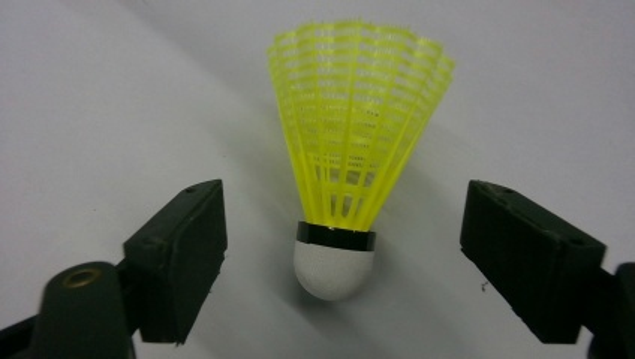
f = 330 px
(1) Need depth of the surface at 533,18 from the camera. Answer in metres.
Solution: I'd estimate 0.178 meters.
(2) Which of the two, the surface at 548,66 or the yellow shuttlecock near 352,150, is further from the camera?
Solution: The surface at 548,66 is the more distant one.
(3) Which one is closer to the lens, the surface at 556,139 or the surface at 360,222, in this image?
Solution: The nearer one is the surface at 360,222.
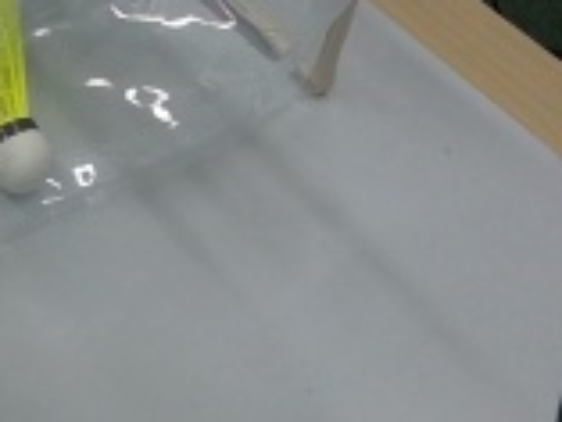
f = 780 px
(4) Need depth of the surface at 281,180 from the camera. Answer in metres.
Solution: I'd estimate 0.353 meters.
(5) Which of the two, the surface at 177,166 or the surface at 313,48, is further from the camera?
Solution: The surface at 313,48 is the more distant one.
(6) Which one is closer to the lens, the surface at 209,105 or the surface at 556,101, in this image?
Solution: The nearer one is the surface at 209,105.
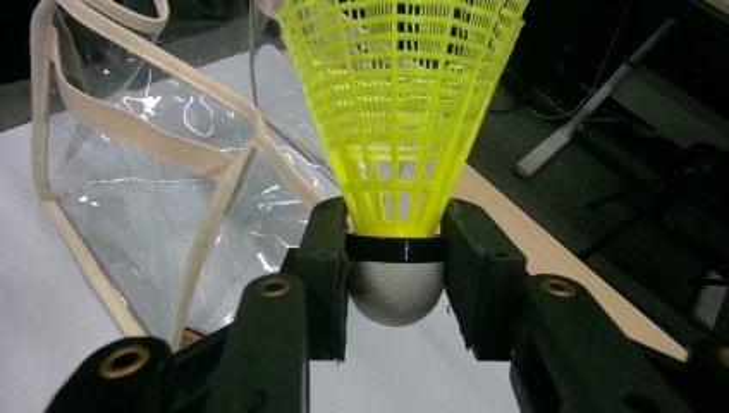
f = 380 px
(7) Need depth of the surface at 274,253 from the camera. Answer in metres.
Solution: I'd estimate 0.361 meters.
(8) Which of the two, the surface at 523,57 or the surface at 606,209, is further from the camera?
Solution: The surface at 523,57 is the more distant one.
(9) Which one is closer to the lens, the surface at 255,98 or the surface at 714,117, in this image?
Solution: The nearer one is the surface at 255,98.
